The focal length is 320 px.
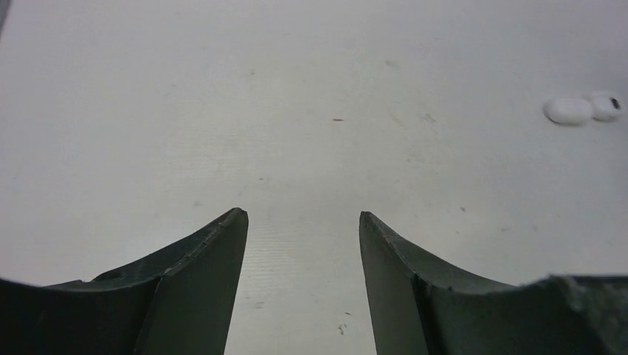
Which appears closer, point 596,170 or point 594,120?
point 596,170

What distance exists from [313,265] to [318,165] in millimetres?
115

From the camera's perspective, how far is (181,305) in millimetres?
79

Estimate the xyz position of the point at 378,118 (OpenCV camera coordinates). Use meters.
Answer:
(0.086, -0.081, 0.412)

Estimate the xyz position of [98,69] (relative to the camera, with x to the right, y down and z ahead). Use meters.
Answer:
(-0.254, -0.134, 0.376)

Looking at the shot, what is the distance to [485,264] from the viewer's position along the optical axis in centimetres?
36.0

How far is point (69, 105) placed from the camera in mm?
354

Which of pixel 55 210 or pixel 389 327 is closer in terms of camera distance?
pixel 389 327

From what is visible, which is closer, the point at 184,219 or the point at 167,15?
the point at 184,219

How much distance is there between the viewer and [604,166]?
442mm

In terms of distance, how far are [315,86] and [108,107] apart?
9.63 inches

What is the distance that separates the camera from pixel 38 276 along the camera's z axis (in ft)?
0.946

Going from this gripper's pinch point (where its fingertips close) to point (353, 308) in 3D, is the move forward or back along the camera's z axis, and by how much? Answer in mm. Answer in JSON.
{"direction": "forward", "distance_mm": 171}

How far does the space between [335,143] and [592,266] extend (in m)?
0.343

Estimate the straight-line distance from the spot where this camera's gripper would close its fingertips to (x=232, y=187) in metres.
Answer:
0.215

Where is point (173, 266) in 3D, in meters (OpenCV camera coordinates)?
(-0.035, 0.022, 0.081)

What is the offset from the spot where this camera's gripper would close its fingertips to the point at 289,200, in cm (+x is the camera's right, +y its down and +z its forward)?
(-2.0, 0.3, 20.3)

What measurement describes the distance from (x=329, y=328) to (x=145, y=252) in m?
0.193

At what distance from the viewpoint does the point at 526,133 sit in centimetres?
44.2

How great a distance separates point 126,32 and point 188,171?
21.3 cm

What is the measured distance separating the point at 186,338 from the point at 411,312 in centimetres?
5.7

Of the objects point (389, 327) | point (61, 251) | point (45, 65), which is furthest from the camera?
point (45, 65)

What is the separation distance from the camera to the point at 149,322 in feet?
0.209

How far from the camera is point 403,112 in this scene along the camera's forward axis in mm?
423

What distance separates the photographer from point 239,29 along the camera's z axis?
0.432 meters

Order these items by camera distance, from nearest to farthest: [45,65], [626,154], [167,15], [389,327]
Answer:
[389,327], [45,65], [167,15], [626,154]

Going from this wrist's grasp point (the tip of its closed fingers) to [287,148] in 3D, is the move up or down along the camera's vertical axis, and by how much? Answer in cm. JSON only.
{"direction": "up", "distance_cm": 5.6}
